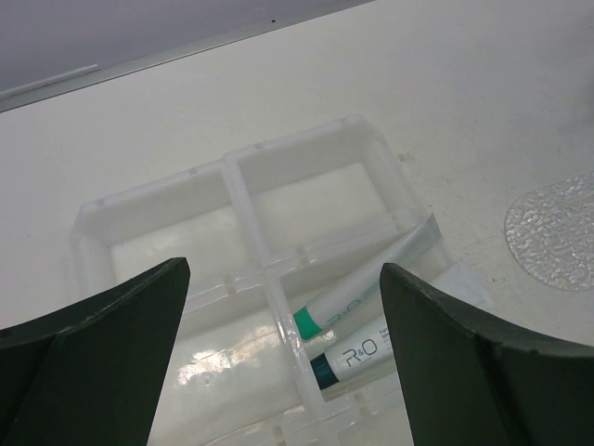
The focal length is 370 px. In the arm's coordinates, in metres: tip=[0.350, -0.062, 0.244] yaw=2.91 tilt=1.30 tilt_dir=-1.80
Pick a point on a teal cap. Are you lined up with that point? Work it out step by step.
Teal cap: pixel (308, 327)
Where the gripper would land if lowered straight down: (294, 326)
Offset right in the picture ≈ 0.012 m
Offset up in the picture ≈ 0.007 m
Picture right, in the arm's axes = (cos(yaw), sin(yaw)) = (cos(2.91), sin(2.91)) = (-0.973, 0.230)
Picture up, in the arm's axes = (-sin(yaw), cos(yaw)) = (-0.230, -0.973)
Move = offset right × picture right + offset up × picture up = 0.012 × (-0.973, 0.230) + 0.007 × (-0.230, -0.973) = (-0.013, -0.004) m
Goal = tip + move = (0.350, -0.062) + (-0.013, -0.004) = (0.337, -0.066) m
Length of the move = √((-0.013)² + (-0.004)²) = 0.014 m
Lined up (within 0.02 m)? 0.014 < 0.02, so yes
